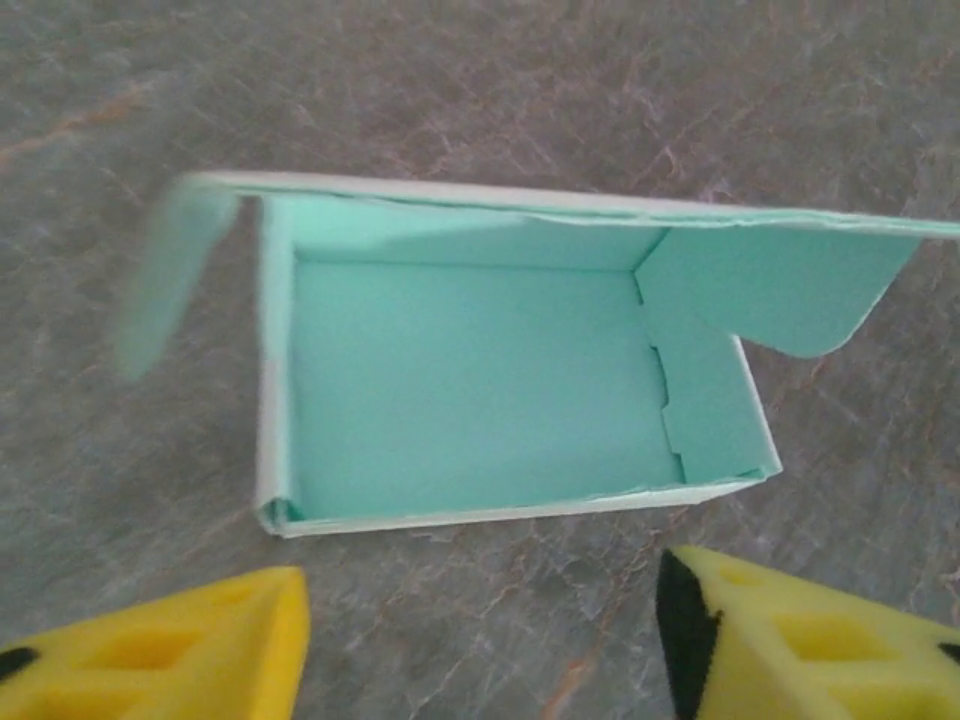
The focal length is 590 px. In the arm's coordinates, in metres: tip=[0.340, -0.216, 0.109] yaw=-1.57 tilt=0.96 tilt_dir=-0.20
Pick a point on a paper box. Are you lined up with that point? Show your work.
Paper box: at (485, 353)
Spot straight below the gripper: (400, 623)
Gap right in the image: about 0.026 m
Gap up in the image: about 0.092 m
Image right, in the arm's axes = (cos(yaw), sin(yaw)) = (cos(-1.57), sin(-1.57)) = (0.001, -1.000)
Image up, in the arm's axes = (-sin(yaw), cos(yaw)) = (1.000, 0.001)
Move = gap right * image right + gap up * image up = 0.026 * (0.001, -1.000) + 0.092 * (1.000, 0.001) = (0.092, -0.026) m
Target = tip + move = (0.340, -0.216) + (0.092, -0.026) = (0.432, -0.242) m
Length of the move = sqrt(0.092^2 + (-0.026)^2) = 0.096 m
Lined up (within 0.02 m)? 0.096 >= 0.02, so no
